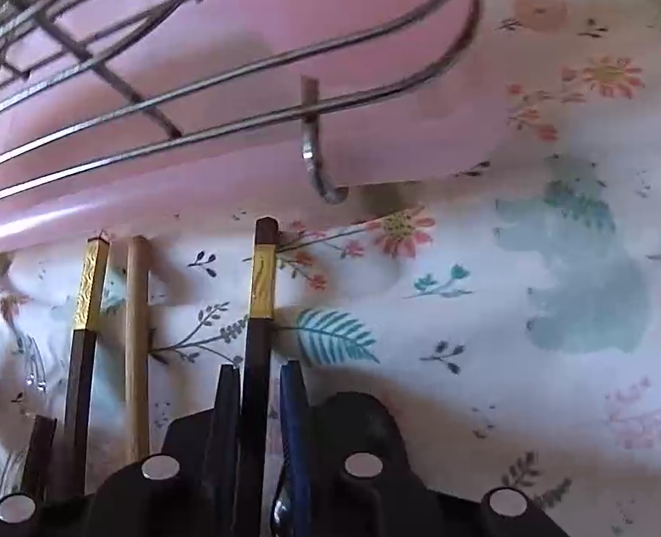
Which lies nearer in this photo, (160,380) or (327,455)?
(327,455)

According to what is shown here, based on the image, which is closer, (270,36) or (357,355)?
(270,36)

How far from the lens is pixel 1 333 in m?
0.174

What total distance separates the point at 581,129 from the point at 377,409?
99 millimetres

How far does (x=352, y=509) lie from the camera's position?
74 millimetres

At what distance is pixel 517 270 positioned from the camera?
124 millimetres

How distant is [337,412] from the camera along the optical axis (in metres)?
0.105

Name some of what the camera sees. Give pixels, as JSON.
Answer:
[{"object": "gold band", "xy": [261, 276]}]

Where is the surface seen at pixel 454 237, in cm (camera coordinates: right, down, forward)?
(3.6, -0.9, 13.3)

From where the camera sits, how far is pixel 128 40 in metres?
0.085

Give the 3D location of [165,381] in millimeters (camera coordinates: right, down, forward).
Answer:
(-53, 38, 144)

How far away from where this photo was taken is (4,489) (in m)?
0.151

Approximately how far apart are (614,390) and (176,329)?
13.4cm

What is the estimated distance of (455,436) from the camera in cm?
11.4

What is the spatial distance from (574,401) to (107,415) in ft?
0.485

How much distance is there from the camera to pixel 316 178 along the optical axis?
11.5cm

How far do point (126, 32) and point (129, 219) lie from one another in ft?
0.264

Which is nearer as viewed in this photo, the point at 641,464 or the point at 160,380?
the point at 641,464
